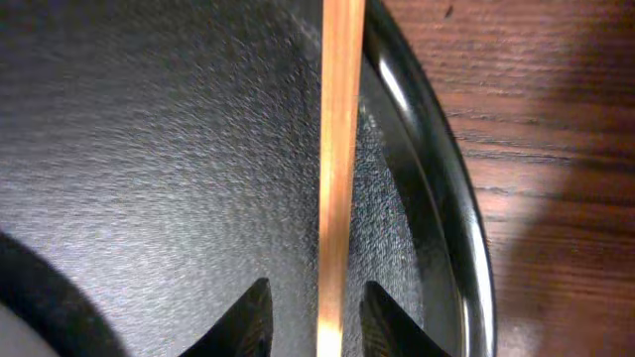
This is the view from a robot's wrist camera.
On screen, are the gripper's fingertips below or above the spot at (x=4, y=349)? above
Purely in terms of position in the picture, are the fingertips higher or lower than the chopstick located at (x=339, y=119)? lower
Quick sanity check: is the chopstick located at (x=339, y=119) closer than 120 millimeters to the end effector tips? yes
